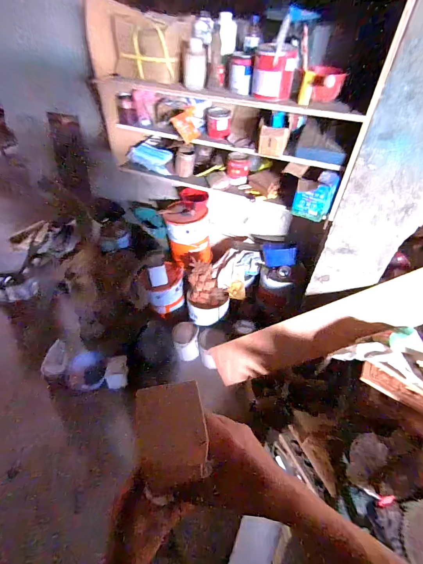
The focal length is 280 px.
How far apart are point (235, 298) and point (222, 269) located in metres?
0.212

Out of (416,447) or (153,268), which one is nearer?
(416,447)

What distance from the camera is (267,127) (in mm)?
1128

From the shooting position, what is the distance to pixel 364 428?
121.8 cm

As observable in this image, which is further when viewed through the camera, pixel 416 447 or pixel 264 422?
pixel 264 422

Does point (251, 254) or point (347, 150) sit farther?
point (251, 254)

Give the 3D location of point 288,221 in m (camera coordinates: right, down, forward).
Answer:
(0.486, -0.385, 1.798)

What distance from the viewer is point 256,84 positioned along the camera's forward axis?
1.065 metres

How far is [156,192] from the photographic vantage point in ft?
6.784

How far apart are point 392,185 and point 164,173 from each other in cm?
104.5

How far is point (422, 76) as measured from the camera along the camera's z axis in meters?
0.846

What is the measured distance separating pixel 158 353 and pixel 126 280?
0.501 m

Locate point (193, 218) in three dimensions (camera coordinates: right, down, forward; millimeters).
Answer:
(-120, -421, 1873)

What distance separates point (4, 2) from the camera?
63.05 inches

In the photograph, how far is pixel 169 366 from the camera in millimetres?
1758

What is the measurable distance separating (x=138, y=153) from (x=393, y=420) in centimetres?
175.2

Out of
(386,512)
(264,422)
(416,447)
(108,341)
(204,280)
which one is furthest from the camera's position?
(204,280)

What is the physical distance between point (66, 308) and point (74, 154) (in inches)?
46.30

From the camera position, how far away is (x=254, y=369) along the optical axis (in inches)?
63.13

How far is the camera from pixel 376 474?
109.1 cm

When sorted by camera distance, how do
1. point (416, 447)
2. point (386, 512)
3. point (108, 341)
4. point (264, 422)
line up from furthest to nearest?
point (108, 341) → point (264, 422) → point (416, 447) → point (386, 512)

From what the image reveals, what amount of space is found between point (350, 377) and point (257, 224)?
1.091 metres

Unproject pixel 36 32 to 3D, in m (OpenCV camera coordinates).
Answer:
(-1.034, -1.476, 1.683)
